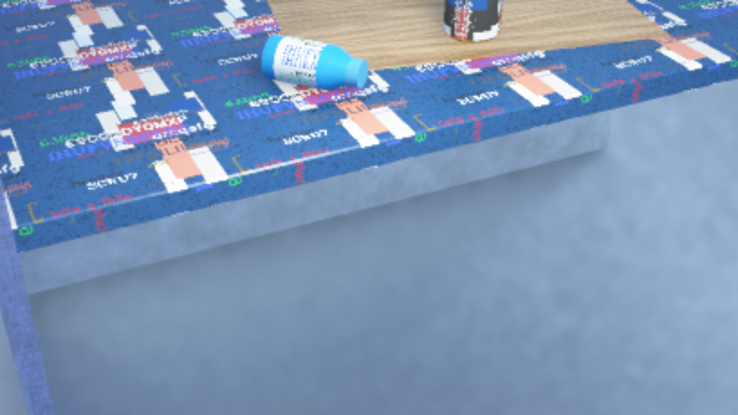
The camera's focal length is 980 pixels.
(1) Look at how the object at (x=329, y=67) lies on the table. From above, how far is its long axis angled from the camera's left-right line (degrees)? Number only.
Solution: 23
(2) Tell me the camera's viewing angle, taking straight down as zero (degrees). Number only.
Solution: 56
